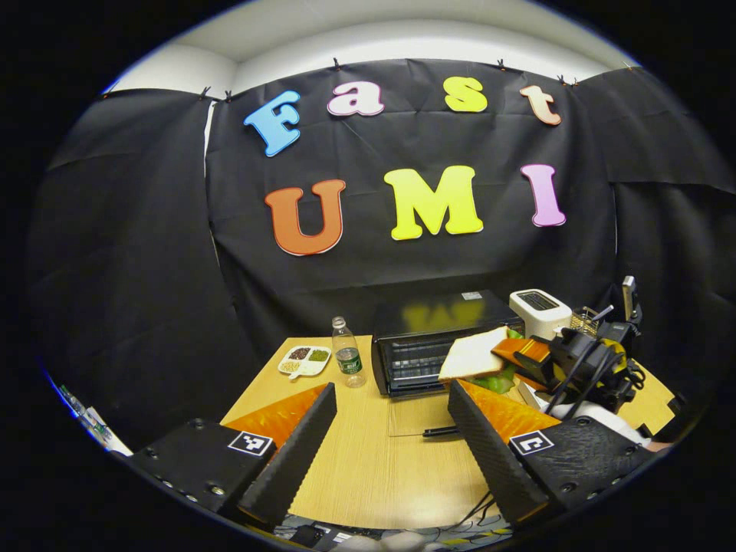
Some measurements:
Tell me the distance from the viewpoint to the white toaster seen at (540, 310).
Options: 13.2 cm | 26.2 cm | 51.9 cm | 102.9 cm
51.9 cm

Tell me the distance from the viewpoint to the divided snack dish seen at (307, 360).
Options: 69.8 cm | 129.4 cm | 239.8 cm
69.8 cm

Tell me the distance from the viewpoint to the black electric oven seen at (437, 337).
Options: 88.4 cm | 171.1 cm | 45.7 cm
45.7 cm

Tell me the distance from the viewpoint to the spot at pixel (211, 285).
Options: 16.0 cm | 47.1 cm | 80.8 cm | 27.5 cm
80.8 cm

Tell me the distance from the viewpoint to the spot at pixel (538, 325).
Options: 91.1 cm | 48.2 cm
48.2 cm

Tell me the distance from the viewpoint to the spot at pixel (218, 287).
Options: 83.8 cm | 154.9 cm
83.8 cm

